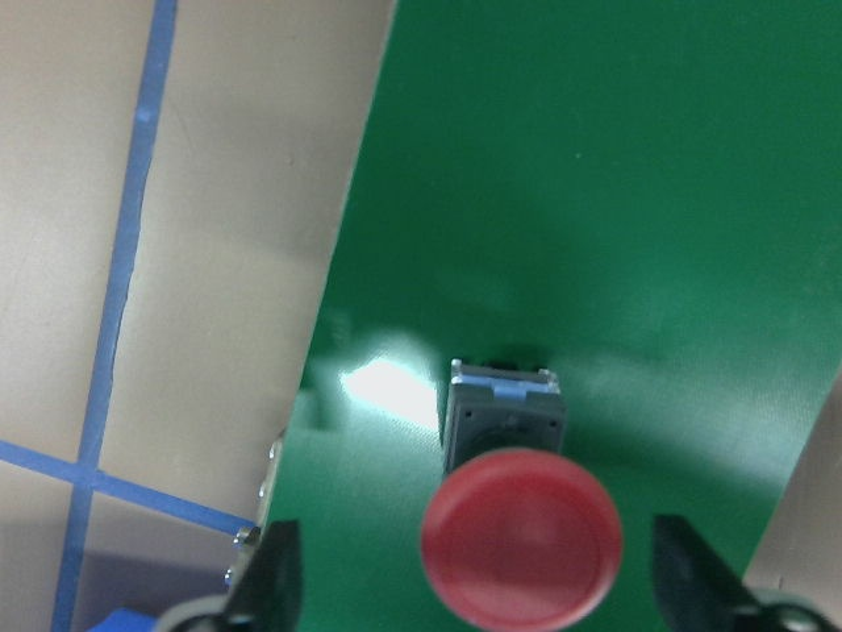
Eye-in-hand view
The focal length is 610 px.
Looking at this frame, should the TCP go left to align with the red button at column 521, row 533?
no

